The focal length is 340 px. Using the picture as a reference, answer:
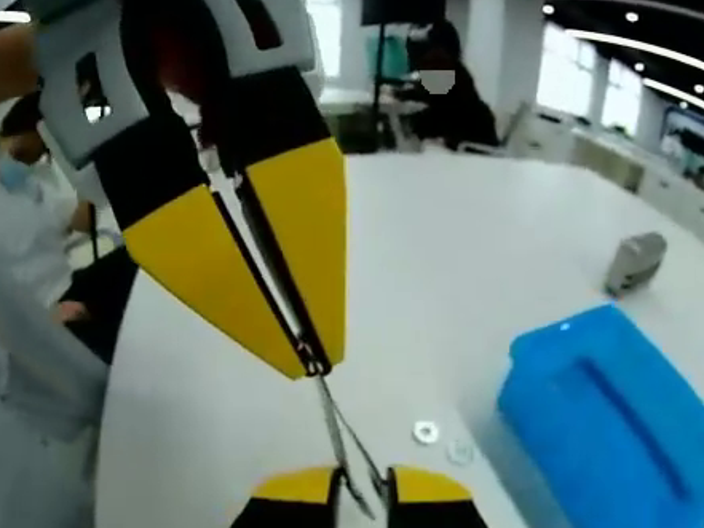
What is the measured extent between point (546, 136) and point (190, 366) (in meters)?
3.12

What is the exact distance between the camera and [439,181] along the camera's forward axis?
58.2cm

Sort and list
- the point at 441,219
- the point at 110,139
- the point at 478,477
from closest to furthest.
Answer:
the point at 110,139
the point at 478,477
the point at 441,219

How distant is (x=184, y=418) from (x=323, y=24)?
4.03m

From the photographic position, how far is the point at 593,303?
0.30 m

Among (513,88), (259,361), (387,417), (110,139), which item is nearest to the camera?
(110,139)

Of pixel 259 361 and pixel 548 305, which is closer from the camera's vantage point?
pixel 259 361

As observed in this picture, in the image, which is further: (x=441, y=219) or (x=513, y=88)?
(x=513, y=88)

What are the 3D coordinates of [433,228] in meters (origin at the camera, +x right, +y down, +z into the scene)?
(0.102, -0.045, 0.415)

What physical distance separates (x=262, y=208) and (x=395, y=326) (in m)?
0.21

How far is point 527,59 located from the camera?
2.79 meters

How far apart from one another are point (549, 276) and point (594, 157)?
2.92 m

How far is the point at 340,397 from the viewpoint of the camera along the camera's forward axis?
206mm

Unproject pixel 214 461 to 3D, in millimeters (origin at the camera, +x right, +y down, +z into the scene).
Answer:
(-82, 113, 161)

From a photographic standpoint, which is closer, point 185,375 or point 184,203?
point 184,203

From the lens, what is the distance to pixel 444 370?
227mm

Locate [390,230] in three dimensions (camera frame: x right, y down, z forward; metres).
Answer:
(0.046, -0.041, 0.405)

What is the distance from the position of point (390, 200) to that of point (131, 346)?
38.7cm

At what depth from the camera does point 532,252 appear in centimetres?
38.0

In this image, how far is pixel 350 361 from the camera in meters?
0.23

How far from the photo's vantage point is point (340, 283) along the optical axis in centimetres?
7.4

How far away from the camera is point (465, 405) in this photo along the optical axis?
201 mm

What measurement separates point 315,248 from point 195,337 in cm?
21.9
